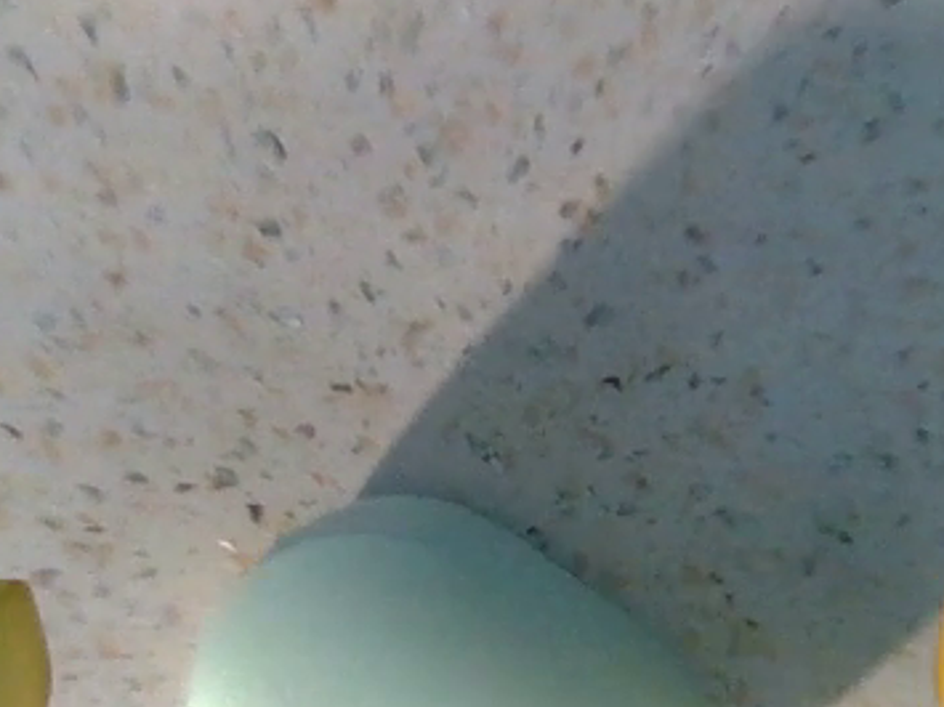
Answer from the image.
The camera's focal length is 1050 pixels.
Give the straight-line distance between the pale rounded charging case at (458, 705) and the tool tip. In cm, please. 0.8 cm
